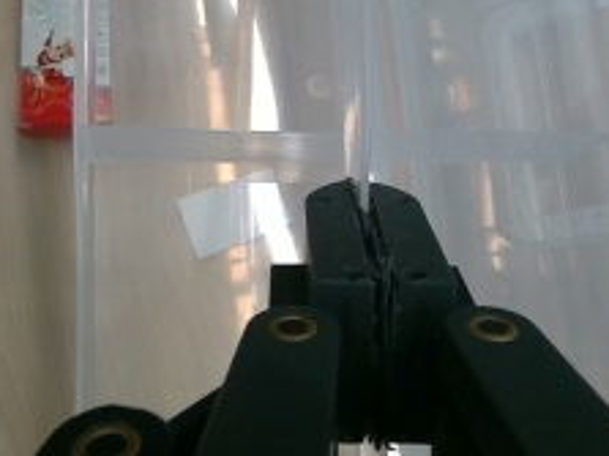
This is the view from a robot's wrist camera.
A string stretched from pixel column 424, row 31 to pixel column 383, row 146 would measure three inches.
By my estimate, pixel column 424, row 31 is fourteen inches from the camera.
The distance from the camera to pixel column 512, row 55 is fourteen inches.
